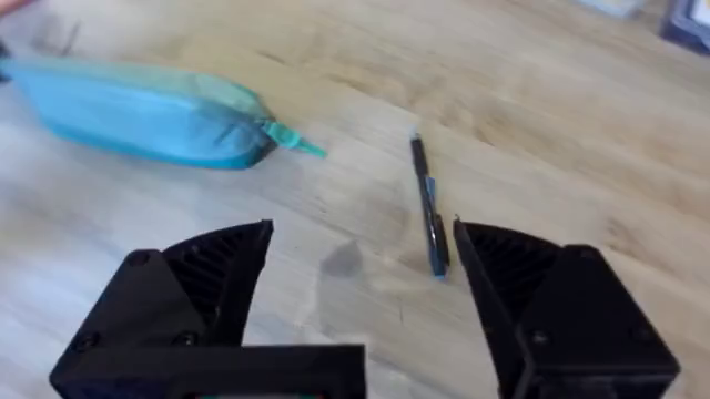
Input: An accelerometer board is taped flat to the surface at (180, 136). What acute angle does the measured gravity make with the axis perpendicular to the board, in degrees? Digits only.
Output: 66
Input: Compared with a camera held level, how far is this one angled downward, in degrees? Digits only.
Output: 81
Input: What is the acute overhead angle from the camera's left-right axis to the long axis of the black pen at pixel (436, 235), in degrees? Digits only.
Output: 82
